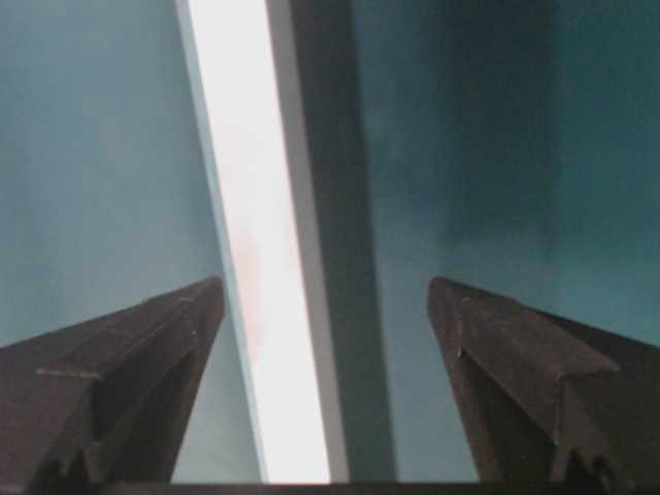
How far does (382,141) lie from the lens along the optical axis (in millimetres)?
179

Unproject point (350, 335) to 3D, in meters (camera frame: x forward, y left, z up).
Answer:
(0.195, -0.007, -0.023)

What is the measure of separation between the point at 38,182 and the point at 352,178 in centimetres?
8.7

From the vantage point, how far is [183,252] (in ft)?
0.628

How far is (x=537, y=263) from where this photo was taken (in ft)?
0.611

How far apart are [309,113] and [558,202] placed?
7.1cm

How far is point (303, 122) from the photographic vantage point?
0.580 ft

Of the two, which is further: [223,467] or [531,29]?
[223,467]

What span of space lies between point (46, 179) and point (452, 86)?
0.114 metres

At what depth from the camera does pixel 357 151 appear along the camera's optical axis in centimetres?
18.1

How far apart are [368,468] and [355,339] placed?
43mm

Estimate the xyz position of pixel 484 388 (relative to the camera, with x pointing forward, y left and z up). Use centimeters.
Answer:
(13.4, -3.2, -2.6)

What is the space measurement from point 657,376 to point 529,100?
0.103m

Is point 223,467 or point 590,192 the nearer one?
point 590,192

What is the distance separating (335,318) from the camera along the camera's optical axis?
0.193 metres

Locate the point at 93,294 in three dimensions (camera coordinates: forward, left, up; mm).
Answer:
(196, 68, -11)

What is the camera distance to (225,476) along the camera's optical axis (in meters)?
0.211

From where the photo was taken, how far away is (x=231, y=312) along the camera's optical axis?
19.5cm

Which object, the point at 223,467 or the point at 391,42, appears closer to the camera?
the point at 391,42

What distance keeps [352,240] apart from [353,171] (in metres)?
0.019

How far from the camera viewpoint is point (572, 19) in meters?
0.167
